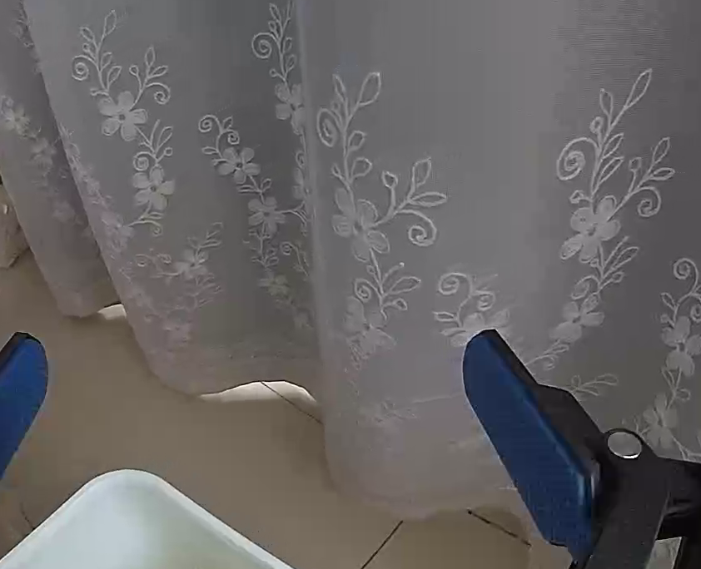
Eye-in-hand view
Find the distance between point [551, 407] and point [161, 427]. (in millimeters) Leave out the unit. 641
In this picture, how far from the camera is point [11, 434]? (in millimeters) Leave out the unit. 79
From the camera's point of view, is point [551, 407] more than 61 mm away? Yes.
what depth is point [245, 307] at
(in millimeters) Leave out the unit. 534
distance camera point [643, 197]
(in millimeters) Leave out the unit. 231
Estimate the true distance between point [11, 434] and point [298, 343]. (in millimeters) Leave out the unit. 488
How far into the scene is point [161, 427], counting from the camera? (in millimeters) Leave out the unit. 637
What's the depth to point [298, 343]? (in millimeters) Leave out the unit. 566
